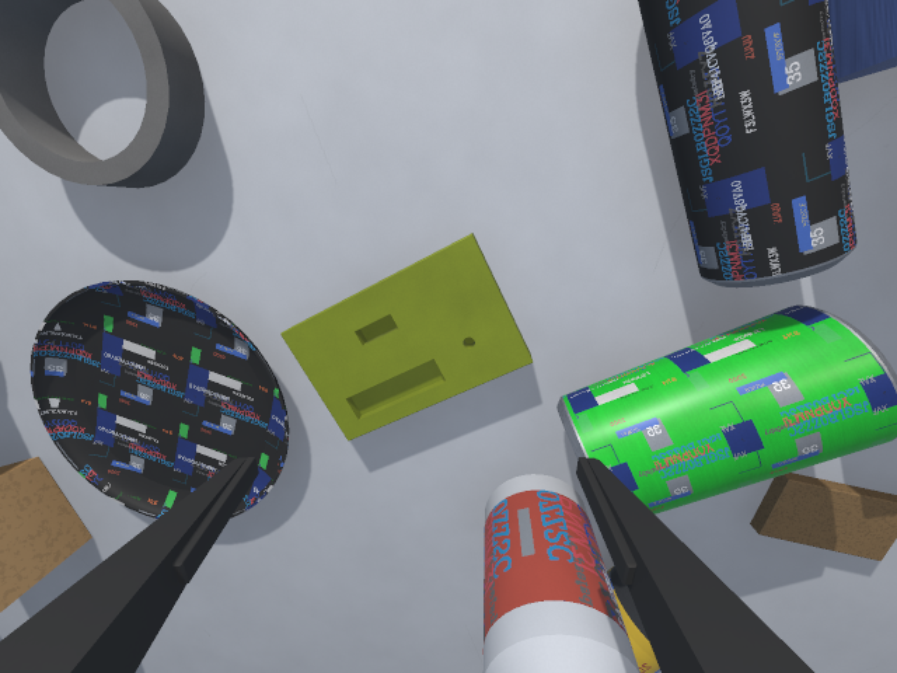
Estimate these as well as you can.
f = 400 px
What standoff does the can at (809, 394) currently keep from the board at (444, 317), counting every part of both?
Roughly 2.3 cm.
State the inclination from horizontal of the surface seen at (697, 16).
Roughly 48°.
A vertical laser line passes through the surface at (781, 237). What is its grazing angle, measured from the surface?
Roughly 70°.
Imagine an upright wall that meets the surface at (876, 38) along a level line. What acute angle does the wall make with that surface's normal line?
Roughly 90°.
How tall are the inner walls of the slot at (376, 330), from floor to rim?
Roughly 0.9 cm.
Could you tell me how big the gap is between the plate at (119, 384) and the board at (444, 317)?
Roughly 1.9 cm.
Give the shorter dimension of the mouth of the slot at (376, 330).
Roughly 0.9 cm.
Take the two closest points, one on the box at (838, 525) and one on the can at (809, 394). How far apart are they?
Roughly 4.4 cm.
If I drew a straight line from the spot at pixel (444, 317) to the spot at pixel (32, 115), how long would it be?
Roughly 22.9 cm.
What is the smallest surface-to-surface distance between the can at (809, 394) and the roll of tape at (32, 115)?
Roughly 22.9 cm.
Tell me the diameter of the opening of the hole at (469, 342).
Roughly 0.6 cm.
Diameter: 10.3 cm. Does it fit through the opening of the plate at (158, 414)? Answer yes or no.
Yes.
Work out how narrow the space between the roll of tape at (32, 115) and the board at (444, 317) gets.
Roughly 10.0 cm.
